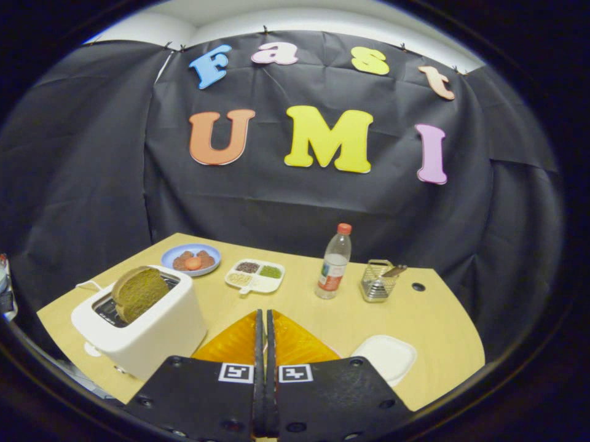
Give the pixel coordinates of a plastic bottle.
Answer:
(334,263)

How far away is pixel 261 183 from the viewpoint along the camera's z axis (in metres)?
0.808

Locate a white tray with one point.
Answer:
(386, 356)

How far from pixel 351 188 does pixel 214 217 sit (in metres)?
0.619

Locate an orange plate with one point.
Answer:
(298,345)

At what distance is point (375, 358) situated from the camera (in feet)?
0.900

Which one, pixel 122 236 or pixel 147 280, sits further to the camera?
pixel 122 236

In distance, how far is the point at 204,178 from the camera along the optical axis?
0.802 m

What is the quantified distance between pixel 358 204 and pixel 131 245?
111.2cm

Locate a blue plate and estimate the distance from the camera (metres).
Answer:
[191, 259], 0.561 metres

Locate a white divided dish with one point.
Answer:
(255, 275)

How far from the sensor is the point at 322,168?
0.780 meters

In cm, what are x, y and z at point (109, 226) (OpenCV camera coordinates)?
(-85.0, 2.4, 60.9)

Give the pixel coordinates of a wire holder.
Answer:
(378, 281)

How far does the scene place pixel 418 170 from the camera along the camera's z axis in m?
0.710

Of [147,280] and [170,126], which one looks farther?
[170,126]

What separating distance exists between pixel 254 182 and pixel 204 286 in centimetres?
51.8

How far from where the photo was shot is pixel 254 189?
2.669 ft

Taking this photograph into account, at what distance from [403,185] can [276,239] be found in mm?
623

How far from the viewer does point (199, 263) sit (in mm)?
552

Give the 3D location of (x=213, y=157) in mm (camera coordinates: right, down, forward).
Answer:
(-352, -327, 780)

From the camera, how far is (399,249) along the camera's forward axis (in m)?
0.826
